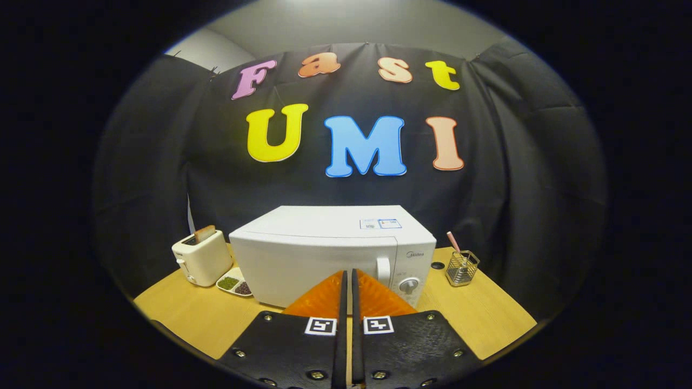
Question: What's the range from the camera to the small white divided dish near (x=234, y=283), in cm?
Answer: 40.1 cm

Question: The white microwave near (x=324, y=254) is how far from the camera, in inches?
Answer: 10.2 in

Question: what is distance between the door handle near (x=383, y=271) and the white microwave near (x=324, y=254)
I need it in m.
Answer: 0.094 m

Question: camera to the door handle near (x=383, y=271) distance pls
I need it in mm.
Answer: 238 mm

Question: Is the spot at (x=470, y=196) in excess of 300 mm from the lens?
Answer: yes

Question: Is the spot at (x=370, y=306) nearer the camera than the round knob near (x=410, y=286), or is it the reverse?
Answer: the spot at (x=370, y=306)

